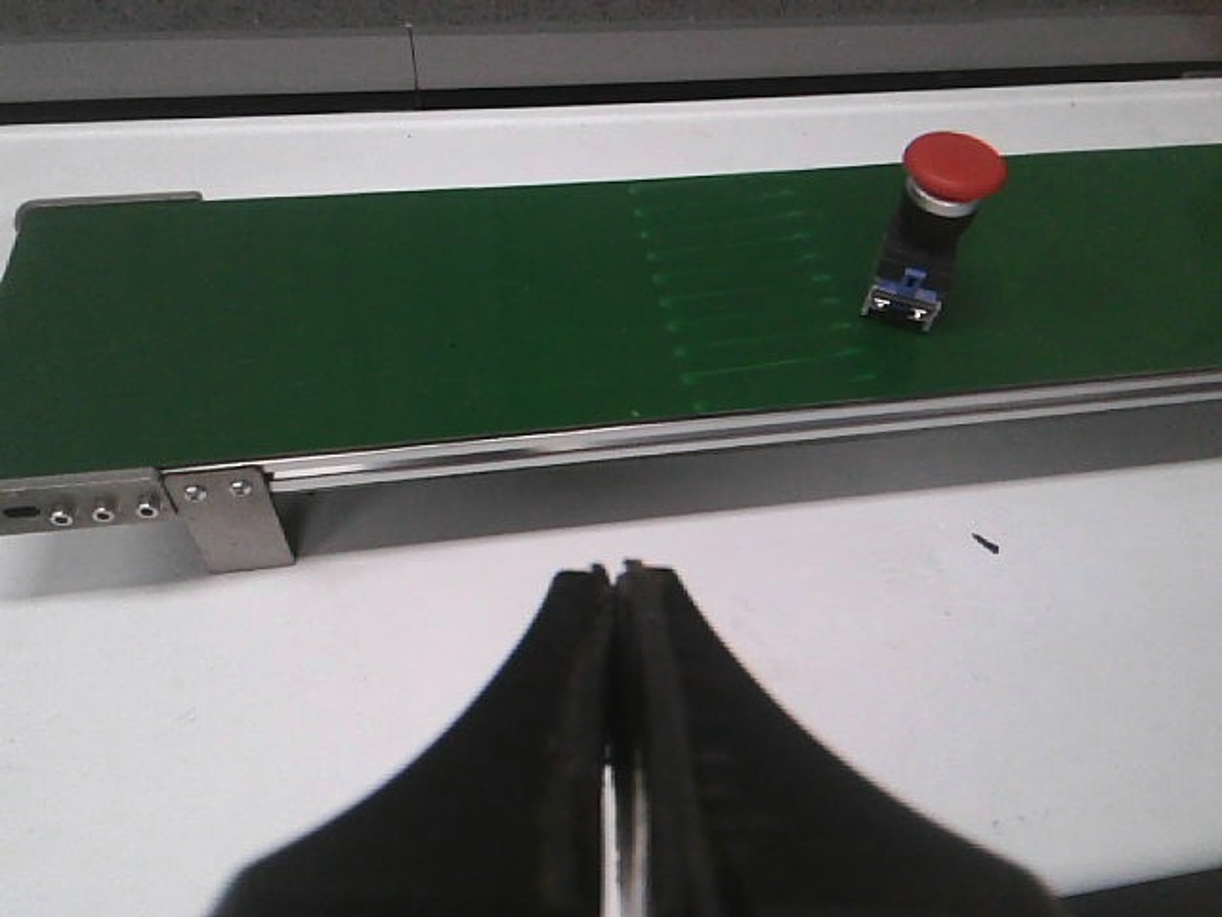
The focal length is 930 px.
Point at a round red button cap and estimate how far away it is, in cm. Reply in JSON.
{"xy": [957, 167], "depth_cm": 36.4}
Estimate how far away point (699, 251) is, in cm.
42.7
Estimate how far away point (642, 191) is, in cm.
45.1
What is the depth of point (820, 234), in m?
0.437
